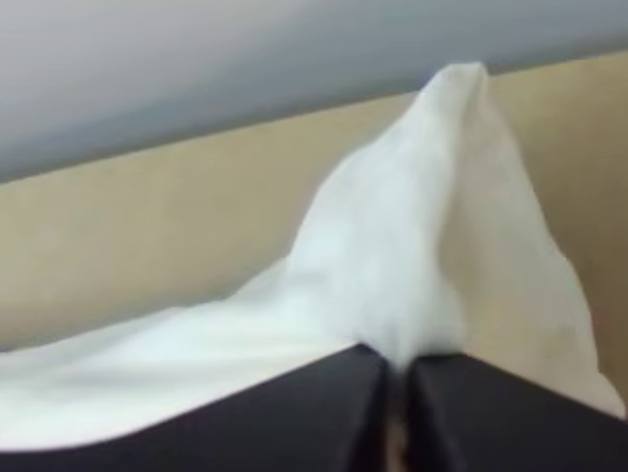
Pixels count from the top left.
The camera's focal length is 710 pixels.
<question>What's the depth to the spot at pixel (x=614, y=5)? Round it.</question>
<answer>Somewhere near 13 inches.</answer>
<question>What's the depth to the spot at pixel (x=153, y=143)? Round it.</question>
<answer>Somewhere near 16 inches.</answer>
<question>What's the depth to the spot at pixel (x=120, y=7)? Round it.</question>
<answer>Somewhere near 12 inches.</answer>
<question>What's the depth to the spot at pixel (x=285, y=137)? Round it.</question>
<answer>Somewhere near 13 inches.</answer>
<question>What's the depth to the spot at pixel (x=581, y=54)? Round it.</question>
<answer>Somewhere near 14 inches.</answer>
